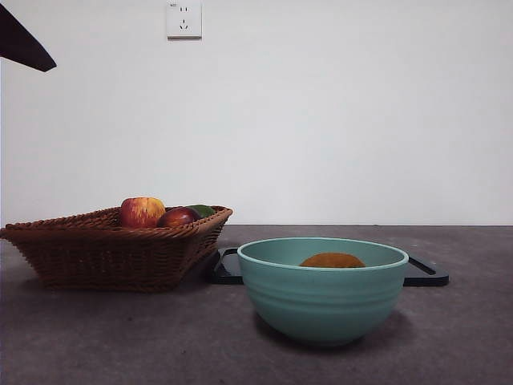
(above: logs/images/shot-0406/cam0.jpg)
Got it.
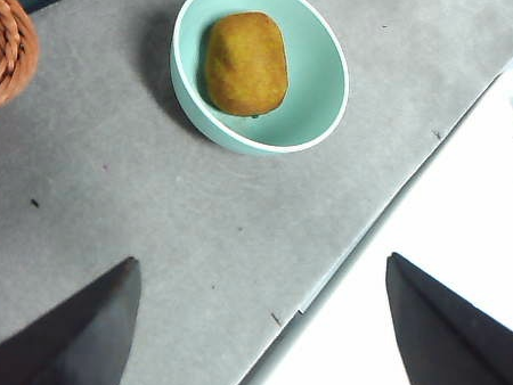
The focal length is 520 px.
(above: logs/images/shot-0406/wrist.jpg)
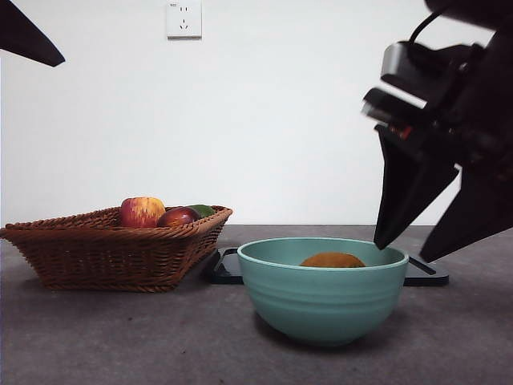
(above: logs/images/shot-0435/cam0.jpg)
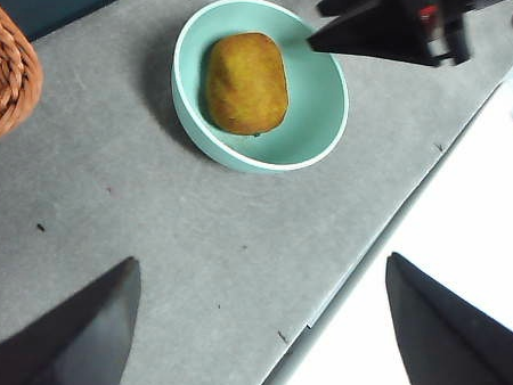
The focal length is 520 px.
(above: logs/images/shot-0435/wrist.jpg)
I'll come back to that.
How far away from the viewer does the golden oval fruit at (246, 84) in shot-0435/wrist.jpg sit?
Roughly 32.8 cm.
